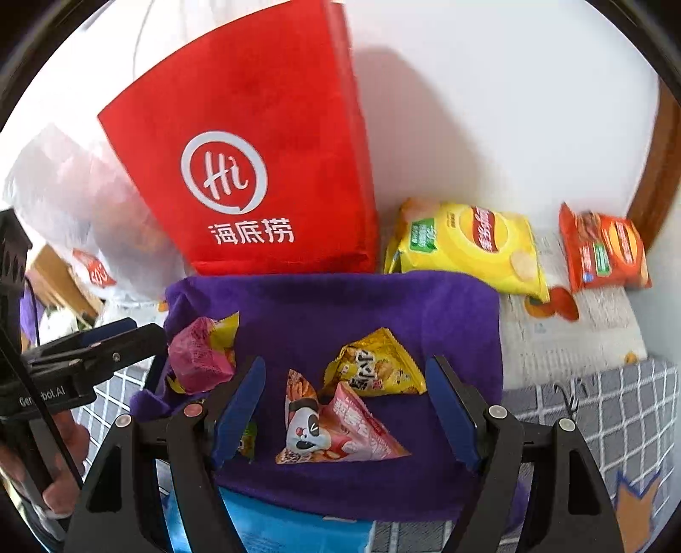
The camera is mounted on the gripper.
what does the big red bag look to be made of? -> It looks like paper.
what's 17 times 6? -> 102
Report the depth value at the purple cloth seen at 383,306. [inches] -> It's 10.0 inches away.
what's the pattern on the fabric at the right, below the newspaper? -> grey with a white grid
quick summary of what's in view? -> A black gripper with blue pads is over a purple cloth holding several snack packets, with a red bag and more snacks behind it.
